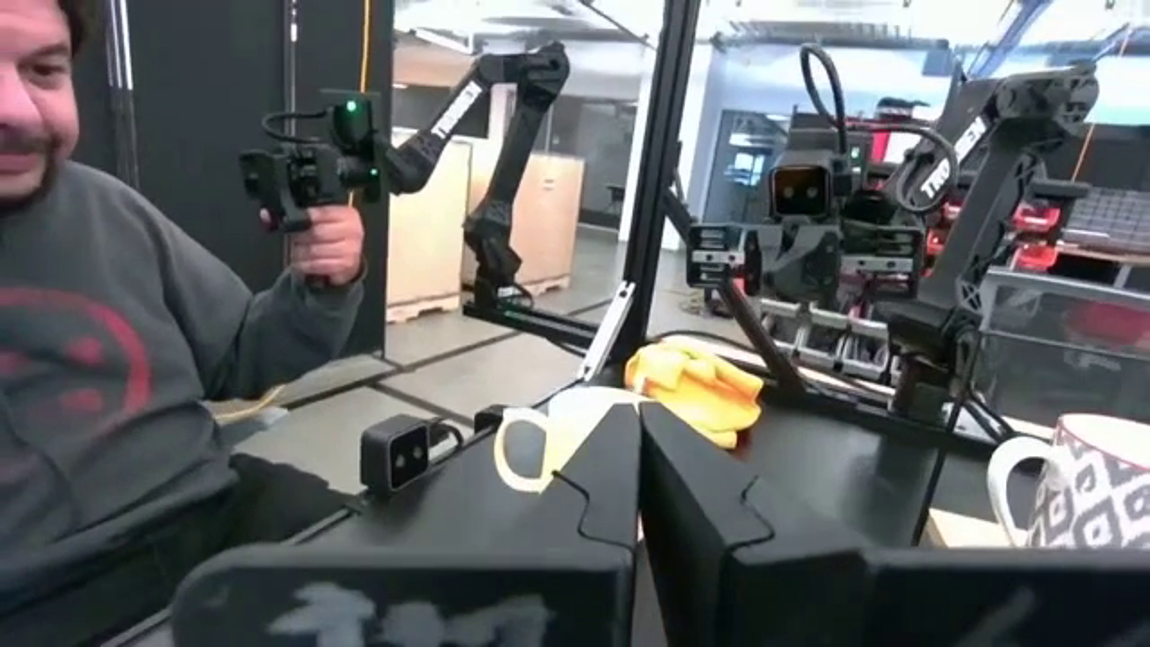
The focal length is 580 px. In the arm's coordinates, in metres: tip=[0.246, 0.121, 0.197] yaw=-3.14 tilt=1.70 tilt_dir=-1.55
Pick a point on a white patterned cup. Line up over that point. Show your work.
White patterned cup: pixel (1091, 502)
Where the gripper would land: below the picture
Gap right in the picture ≈ 0.251 m
Gap up in the picture ≈ 0.156 m
Picture right, in the arm's axes = (cos(yaw), sin(yaw)) = (cos(-3.14), sin(-3.14)) = (-1.000, -0.002)
Picture up, in the arm's axes = (-sin(yaw), cos(yaw)) = (0.002, -1.000)
Move = gap right · picture right + gap up · picture up = 0.251 · (-1.000, -0.002) + 0.156 · (0.002, -1.000) = (-0.251, -0.157) m
New position = tip + move = (0.246, 0.121) + (-0.251, -0.157) = (-0.005, -0.036) m
Distance to move = √((-0.251)² + (-0.157)²) = 0.296 m
Lined up before moving (within 0.02 m)? 0.296 ≥ 0.02, so no
